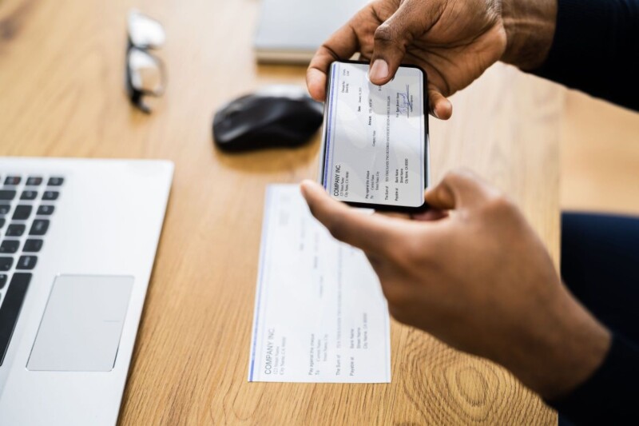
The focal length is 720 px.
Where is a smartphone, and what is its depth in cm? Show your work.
Position in the image: (375, 139)
Edges: (367, 62), (383, 209)
Size in the image = sqrt((383 - 367)**2 + (209 - 62)**2) = 148 px
Physical size ~ 13.0 cm
Depth = focal length * physical size / size in the image = 720 * 13.0 / 148 = 63.2 cm
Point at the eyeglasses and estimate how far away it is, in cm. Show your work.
Position in the image: (144, 60)
Edges: (142, 13), (144, 112)
Size in the image = sqrt((144 - 142)**2 + (112 - 13)**2) = 99 px
Physical size ~ 11.2 cm
Depth = focal length * physical size / size in the image = 720 * 11.2 / 99 = 81.5 cm
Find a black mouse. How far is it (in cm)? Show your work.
Position in the image: (267, 119)
Edges: (213, 130), (323, 109)
Size in the image = sqrt((323 - 213)**2 + (130 - 109)**2) = 112 px
Physical size ~ 11.7 cm
Depth = focal length * physical size / size in the image = 720 * 11.7 / 112 = 75.2 cm
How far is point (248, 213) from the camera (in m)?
0.725
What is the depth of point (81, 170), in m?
0.730
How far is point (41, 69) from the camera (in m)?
0.829
